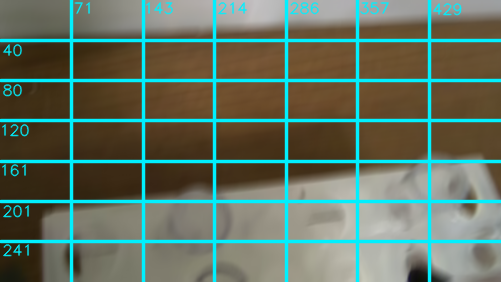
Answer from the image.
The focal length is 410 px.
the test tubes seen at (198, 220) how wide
2.2 centimetres
